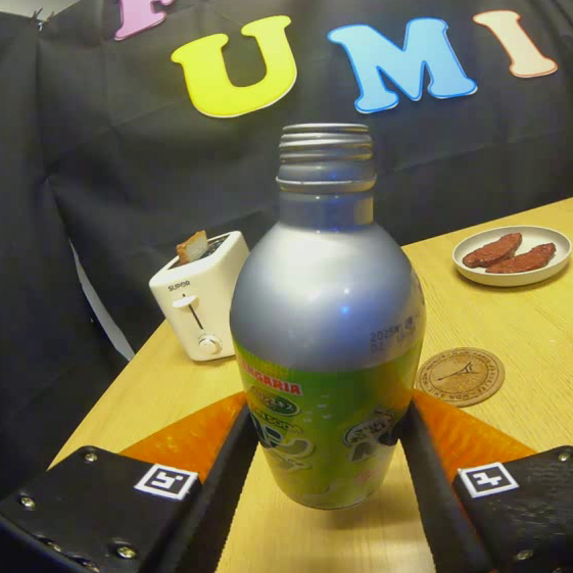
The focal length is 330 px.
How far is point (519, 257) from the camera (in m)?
0.455
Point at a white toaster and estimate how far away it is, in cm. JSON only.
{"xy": [200, 309], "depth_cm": 40.3}
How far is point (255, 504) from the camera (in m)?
0.204
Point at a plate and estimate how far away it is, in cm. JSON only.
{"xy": [512, 256], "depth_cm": 48.7}
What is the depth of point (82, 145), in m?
0.641
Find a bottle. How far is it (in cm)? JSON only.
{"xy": [328, 330], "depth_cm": 8.4}
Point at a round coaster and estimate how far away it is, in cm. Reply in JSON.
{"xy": [461, 375], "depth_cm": 29.2}
